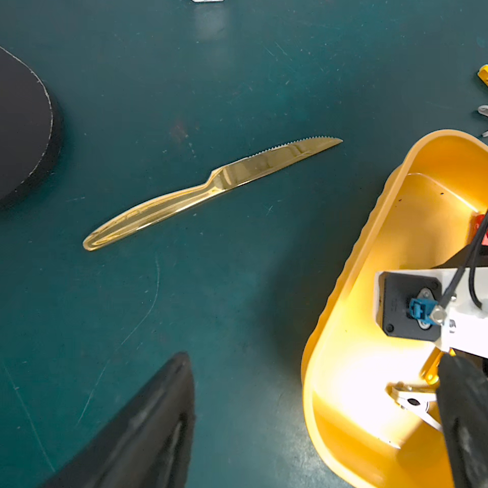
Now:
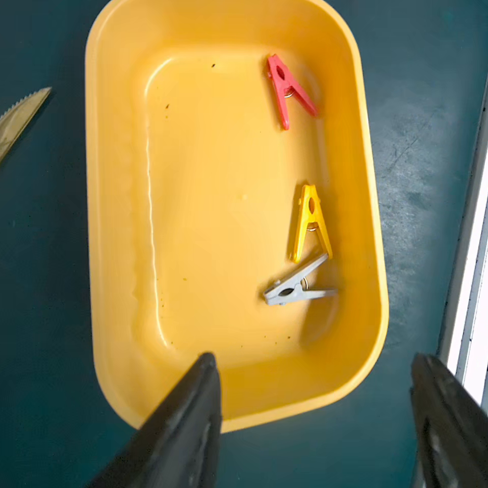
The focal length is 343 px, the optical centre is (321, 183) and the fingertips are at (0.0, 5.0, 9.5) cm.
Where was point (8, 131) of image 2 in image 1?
[307, 148]
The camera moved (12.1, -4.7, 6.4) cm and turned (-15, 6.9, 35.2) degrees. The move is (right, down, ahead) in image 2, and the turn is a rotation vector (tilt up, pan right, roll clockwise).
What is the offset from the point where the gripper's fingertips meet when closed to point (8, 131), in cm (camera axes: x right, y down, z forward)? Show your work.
Match in image 1: (307, 148)
Lens distortion: small
Corrected for the turn = (307, 148) rotated by (15, -6.9, -35.2) degrees = (218, 86)
Parallax in x = 218 - 8 = 210 px
Pixels from centre = 218 - 321 = -103 px
Depth = (focal length * move right - pixels from centre * move ahead) / parallax = (343 * 12.1 - (-103) * 6.4) / 210 = (4150.3 - (-659.2)) / 210 = 4809.5 / 210 = 22.9 cm
Right of the camera ~ -21.0 cm
Down from the camera ~ -3.3 cm
Offset = (right, down, depth) - fingertips = (-21.0, -3.3, 22.9) - (0.0, 5.0, 9.5) = (-21.0, -8.3, 13.4) cm
Would closing now pinch that exact spot? no
